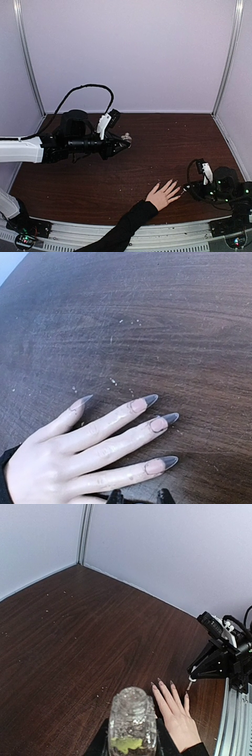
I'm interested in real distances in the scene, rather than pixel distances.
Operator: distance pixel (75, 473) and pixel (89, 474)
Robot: 1.1 cm
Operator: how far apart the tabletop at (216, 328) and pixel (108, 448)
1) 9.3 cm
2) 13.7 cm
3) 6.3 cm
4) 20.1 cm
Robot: 2
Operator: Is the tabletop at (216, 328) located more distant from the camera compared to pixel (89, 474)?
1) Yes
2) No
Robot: 1
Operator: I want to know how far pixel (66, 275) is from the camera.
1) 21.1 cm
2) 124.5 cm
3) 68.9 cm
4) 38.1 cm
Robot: 4
